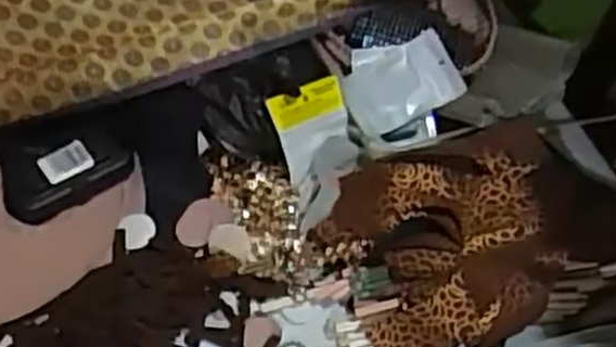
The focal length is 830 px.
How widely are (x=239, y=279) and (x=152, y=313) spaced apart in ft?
0.257

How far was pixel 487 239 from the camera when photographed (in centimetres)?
66.9

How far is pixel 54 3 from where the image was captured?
77.9cm

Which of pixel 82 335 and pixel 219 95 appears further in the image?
pixel 219 95

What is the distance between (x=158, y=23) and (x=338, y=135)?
8.24 inches

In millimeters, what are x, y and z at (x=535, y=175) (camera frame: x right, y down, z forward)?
(190, 2, 706)

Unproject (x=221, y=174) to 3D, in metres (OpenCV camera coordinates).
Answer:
(-0.077, 0.001, 0.735)

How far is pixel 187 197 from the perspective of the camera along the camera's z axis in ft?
2.422

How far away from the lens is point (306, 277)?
69.8cm

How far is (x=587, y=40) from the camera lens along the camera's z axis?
1.227 meters

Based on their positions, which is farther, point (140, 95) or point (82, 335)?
point (140, 95)

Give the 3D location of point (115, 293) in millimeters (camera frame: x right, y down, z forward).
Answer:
(-159, 99, 673)

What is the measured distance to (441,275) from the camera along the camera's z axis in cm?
65.3

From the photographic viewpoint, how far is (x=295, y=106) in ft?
2.382

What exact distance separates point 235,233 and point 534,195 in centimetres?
25.2

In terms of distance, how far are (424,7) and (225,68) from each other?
0.231 metres

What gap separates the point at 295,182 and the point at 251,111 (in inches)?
2.90

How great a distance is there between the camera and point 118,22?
2.606 feet

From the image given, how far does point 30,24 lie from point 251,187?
0.261 meters

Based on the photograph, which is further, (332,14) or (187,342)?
(332,14)

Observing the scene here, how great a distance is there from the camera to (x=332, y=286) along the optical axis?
699mm
